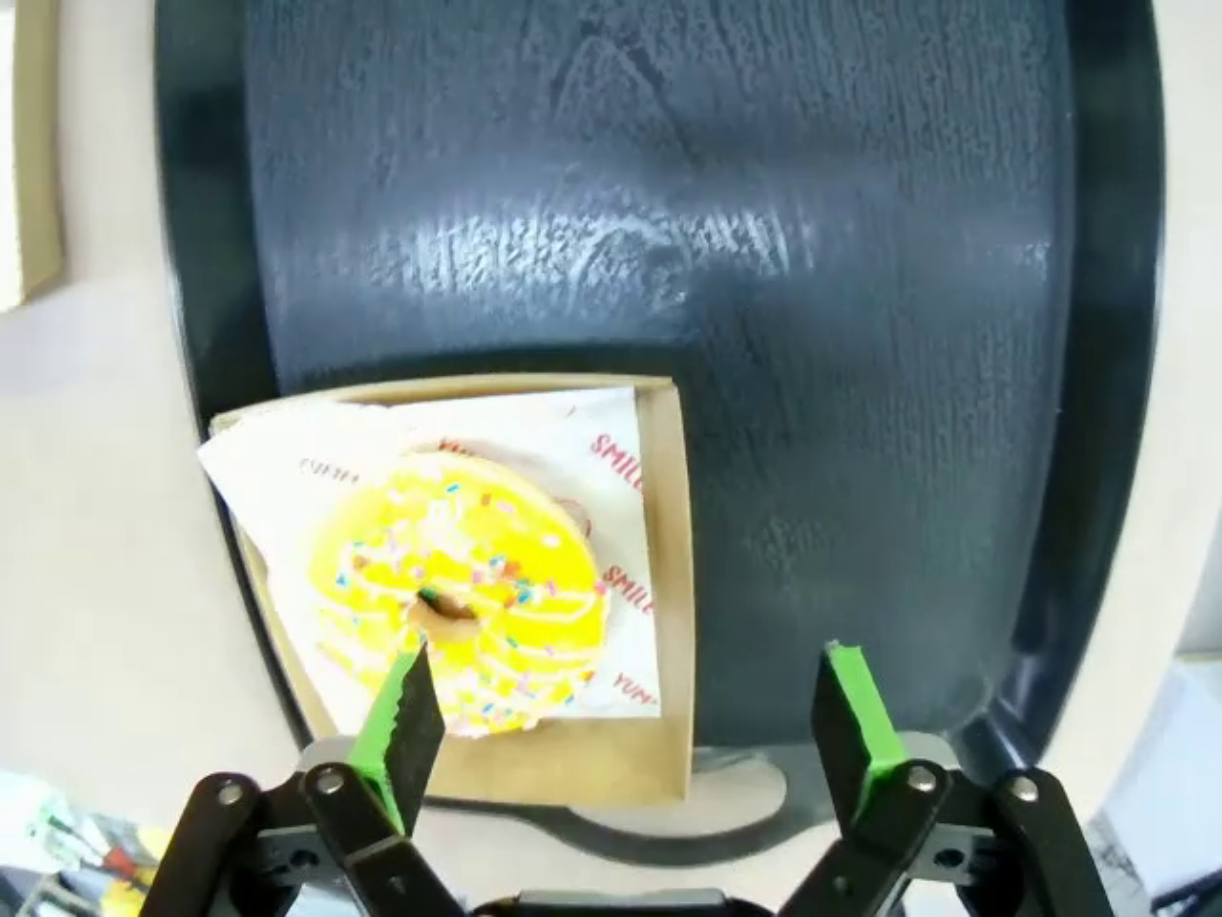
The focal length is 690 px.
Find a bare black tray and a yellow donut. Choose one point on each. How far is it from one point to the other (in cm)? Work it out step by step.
Bare black tray: at (764, 287), depth ≈ 18.3 cm
Yellow donut: at (468, 595), depth ≈ 18.1 cm
Difference in the image plane ≈ 11.6 cm
Depth difference = 18.3 − 18.1 = 0.2 cm
Total distance = √(difference in the image plane² + depth difference²) = √(11.6² + 0.2²) = 11.6 cm
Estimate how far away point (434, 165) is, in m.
0.174
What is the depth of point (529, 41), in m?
0.160
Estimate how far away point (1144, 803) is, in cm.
120.7
